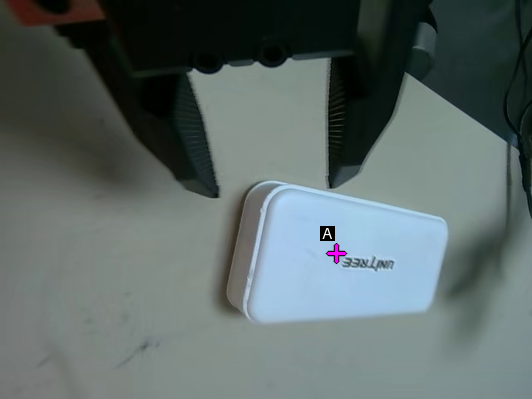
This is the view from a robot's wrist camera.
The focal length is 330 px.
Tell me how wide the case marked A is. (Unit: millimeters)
The span of the case marked A from edge to edge is 98 mm.

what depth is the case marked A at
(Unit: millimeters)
As far as I can tell, the case marked A is 249 mm from the camera.

